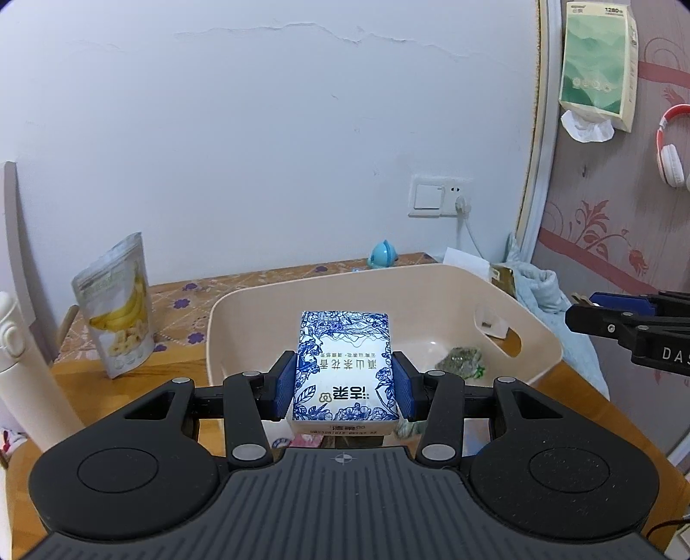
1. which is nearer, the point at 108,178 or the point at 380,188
the point at 108,178
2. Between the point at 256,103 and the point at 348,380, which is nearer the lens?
the point at 348,380
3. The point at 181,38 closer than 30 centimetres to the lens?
no
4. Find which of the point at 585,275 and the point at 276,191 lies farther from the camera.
the point at 585,275
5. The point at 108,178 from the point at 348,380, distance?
53.7 centimetres
